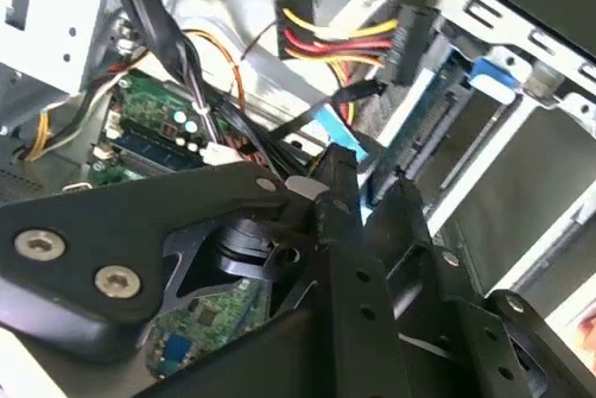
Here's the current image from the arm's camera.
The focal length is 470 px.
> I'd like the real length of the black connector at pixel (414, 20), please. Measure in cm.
Approximately 2.4 cm.
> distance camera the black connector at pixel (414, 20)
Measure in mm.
Estimated at 143 mm.
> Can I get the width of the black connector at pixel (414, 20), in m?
Looks like 0.011 m.
